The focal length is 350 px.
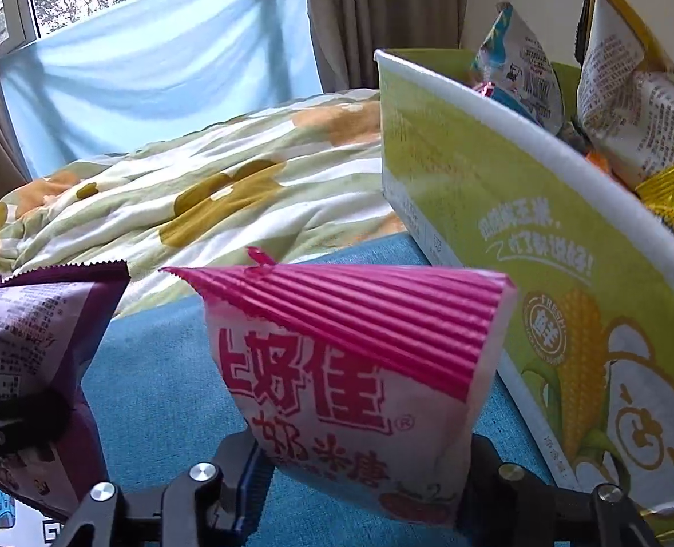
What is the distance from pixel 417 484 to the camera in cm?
6.5

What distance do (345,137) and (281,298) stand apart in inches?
28.78

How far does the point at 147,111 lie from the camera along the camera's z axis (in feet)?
3.365

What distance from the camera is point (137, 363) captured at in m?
0.196

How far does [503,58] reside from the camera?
16.0cm

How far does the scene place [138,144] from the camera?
107.4 centimetres

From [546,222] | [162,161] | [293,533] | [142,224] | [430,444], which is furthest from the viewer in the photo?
[162,161]

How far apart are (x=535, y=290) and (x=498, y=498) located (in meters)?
0.070

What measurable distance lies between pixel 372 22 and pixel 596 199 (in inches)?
50.14

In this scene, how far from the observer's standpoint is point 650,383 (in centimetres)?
5.7

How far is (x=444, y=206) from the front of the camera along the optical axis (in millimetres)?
161

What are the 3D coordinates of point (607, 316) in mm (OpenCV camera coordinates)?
(71, 9, 72)

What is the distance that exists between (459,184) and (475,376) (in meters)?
0.108

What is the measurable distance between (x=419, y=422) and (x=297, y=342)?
0.027m

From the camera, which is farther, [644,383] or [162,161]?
[162,161]

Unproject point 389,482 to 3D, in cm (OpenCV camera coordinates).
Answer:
(1.1, 4.6, 6.8)

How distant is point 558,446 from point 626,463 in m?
0.040

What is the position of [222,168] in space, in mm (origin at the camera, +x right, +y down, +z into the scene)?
(-236, -223, 685)

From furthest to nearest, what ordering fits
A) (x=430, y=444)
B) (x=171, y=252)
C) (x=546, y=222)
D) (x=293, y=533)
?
(x=171, y=252), (x=293, y=533), (x=546, y=222), (x=430, y=444)

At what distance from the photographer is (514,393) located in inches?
5.33

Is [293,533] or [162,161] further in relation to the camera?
[162,161]

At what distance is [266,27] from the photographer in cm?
100.4
